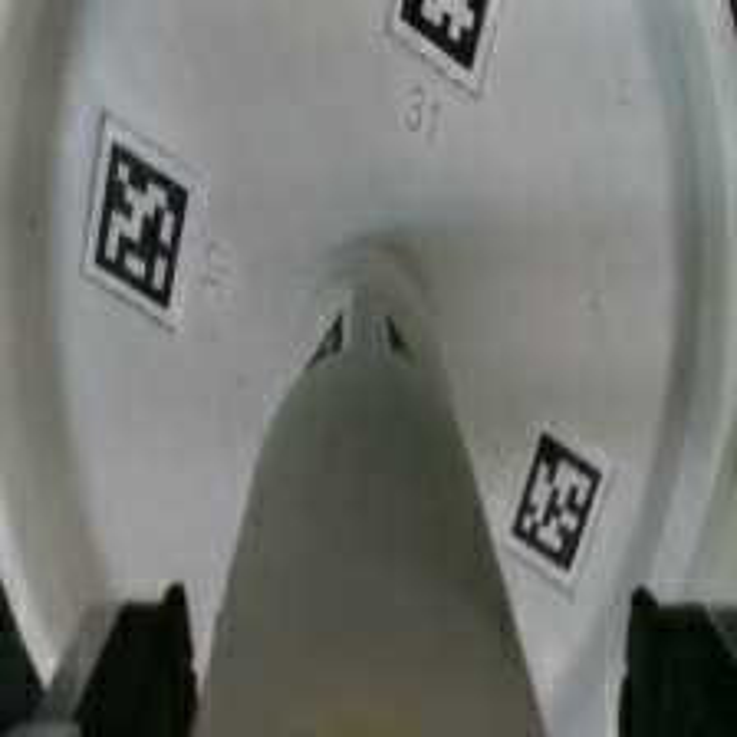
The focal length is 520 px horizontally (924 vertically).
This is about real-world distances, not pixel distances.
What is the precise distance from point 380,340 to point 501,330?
2.43 inches

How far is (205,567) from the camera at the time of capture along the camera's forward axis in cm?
15.6

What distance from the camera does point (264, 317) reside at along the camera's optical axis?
0.143 meters

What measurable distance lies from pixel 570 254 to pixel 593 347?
17 millimetres

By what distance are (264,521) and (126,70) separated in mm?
96

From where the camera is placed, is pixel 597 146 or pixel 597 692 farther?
pixel 597 692

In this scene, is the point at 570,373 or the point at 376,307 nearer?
the point at 376,307

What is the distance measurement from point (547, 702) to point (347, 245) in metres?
0.105

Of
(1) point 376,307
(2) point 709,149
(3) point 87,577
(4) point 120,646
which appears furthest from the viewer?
(3) point 87,577

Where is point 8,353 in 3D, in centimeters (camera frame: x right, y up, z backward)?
(-9.7, 0.1, -13.8)

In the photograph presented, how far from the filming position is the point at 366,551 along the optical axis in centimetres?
5.4

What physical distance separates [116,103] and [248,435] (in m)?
0.059

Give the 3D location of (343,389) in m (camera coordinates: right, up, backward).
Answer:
(-0.005, -0.002, -0.078)

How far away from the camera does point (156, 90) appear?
132 mm

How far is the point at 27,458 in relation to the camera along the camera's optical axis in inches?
5.63

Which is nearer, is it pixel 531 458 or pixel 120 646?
pixel 120 646

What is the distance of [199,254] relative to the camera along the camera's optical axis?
0.459 feet

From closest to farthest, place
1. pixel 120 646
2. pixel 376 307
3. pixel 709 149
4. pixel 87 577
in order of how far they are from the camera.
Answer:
pixel 120 646, pixel 376 307, pixel 709 149, pixel 87 577

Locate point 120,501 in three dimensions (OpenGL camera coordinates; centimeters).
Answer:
(-7.4, -2.3, -15.2)

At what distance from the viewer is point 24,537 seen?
142 millimetres

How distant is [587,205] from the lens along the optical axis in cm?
14.0

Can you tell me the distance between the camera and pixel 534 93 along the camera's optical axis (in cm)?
13.4

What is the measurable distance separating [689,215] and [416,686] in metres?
0.126
